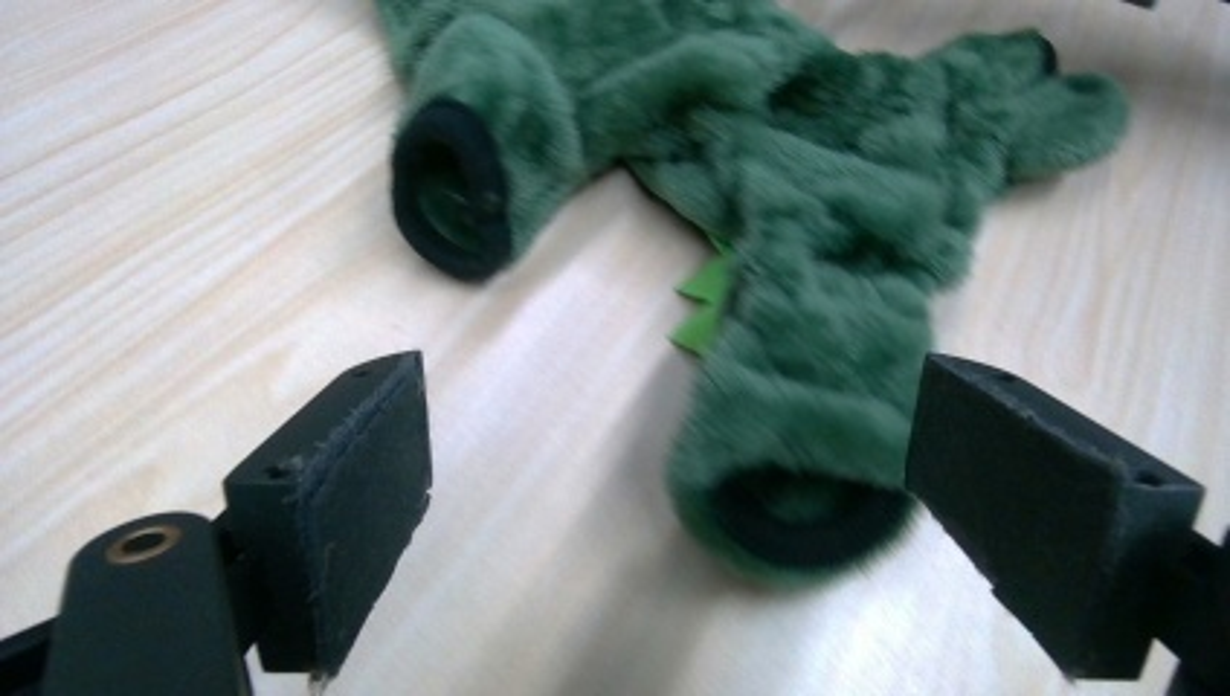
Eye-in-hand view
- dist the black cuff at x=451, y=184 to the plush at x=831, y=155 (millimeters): 107
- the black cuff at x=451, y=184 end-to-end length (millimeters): 47
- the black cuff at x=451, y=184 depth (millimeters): 169
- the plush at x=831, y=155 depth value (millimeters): 181
